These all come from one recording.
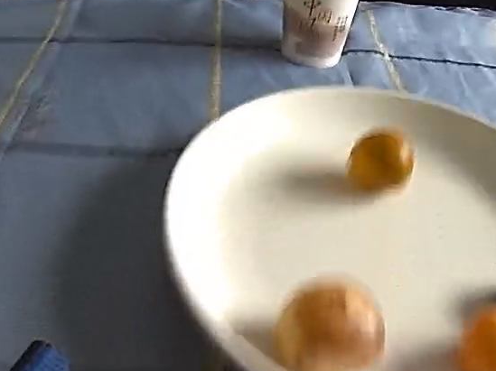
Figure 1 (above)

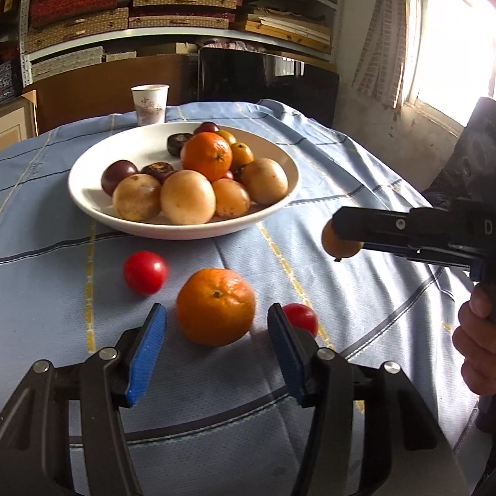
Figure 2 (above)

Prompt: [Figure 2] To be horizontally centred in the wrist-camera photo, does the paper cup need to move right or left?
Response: Right.

